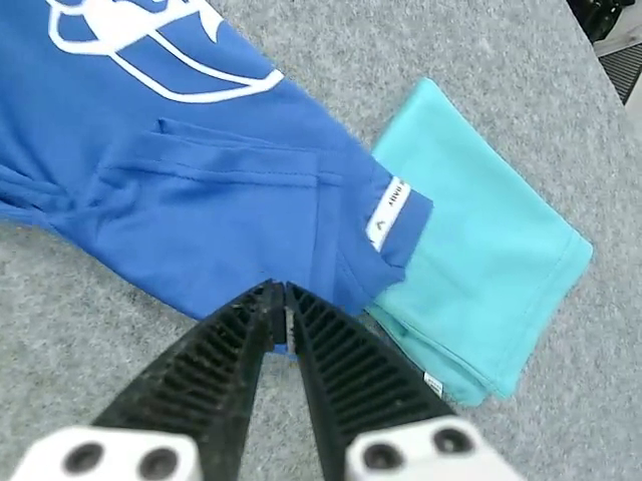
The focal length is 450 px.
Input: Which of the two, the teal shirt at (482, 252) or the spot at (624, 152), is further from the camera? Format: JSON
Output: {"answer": "spot at (624, 152)"}
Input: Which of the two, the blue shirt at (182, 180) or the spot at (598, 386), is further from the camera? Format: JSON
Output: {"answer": "spot at (598, 386)"}
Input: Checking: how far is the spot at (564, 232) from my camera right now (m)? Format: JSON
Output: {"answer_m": 0.314}
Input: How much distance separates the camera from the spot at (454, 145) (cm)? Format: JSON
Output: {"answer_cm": 29.6}
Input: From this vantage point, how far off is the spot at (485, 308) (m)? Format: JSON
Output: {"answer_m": 0.294}
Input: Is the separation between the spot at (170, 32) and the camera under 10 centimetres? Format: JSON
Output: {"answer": false}
